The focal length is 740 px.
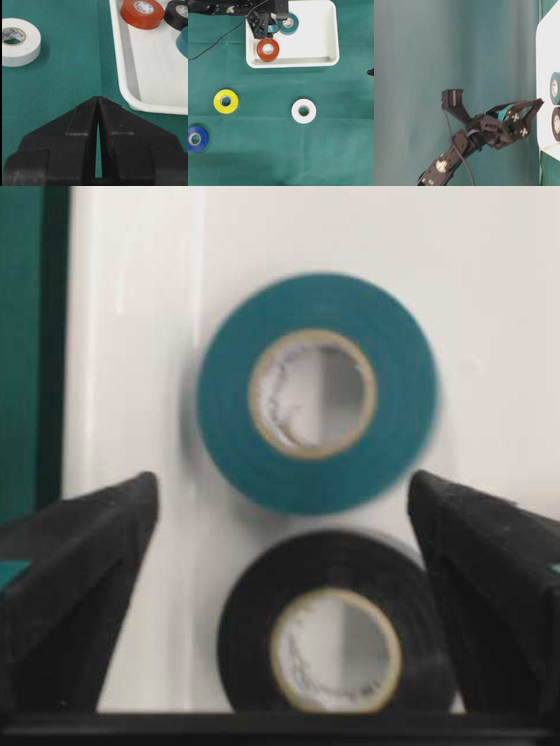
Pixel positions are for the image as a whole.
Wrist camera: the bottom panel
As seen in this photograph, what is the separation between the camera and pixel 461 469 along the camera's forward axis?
21.5 cm

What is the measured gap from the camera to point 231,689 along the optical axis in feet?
0.69

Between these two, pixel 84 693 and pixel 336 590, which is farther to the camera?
pixel 336 590

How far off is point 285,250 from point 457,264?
5.2 cm

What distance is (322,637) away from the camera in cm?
22.0

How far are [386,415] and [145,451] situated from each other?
75 millimetres

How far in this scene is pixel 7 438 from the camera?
0.823 feet

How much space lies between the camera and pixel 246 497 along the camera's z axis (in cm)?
20.9

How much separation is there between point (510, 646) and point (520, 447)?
0.304ft

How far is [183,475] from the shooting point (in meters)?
0.23

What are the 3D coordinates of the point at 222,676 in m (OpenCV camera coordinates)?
(-0.016, 0.060, 0.212)

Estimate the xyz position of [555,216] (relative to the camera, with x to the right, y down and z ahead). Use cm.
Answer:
(7.7, -7.0, 21.0)

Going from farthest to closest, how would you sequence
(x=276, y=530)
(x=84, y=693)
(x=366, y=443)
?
(x=276, y=530)
(x=366, y=443)
(x=84, y=693)

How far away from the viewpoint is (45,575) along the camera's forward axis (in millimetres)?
102

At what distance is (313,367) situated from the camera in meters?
0.22

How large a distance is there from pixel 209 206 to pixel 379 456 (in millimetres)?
100

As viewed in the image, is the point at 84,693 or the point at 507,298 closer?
the point at 84,693
